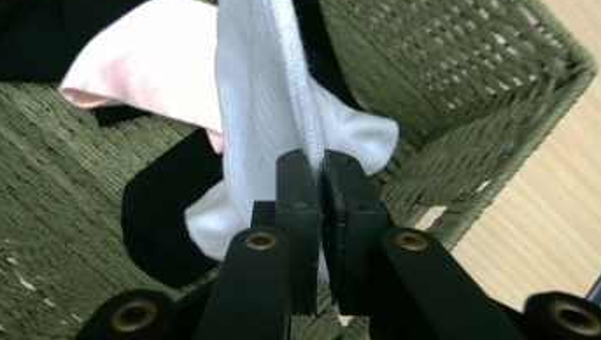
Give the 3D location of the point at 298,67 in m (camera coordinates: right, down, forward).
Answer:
(-0.001, -0.027, 0.101)

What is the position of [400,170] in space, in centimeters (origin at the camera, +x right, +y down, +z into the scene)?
(7.2, 0.0, 27.9)

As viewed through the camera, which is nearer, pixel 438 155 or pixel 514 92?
pixel 514 92

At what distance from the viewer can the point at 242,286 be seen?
0.061 m

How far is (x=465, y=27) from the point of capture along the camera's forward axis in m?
0.211

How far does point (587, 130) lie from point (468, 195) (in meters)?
0.222

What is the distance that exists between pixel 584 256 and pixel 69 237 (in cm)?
38.7

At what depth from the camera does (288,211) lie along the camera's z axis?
80 mm

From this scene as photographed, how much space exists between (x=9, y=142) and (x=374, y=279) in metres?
0.261

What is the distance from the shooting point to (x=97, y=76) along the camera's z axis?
8.24 inches

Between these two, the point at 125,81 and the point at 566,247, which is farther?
the point at 566,247

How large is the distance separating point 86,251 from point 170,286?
59 millimetres

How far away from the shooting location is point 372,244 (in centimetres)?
8.0

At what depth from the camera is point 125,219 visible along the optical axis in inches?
9.44

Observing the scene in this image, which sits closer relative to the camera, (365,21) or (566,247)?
(365,21)

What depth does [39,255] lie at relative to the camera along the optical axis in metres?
0.206

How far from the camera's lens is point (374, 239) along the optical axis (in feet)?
0.262

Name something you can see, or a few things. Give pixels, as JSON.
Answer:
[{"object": "white sock", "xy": [261, 79]}]
